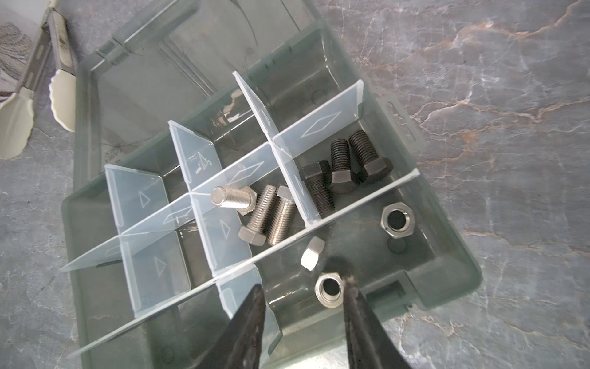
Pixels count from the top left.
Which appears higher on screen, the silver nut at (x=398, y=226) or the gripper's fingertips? the silver nut at (x=398, y=226)
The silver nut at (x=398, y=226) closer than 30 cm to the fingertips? yes
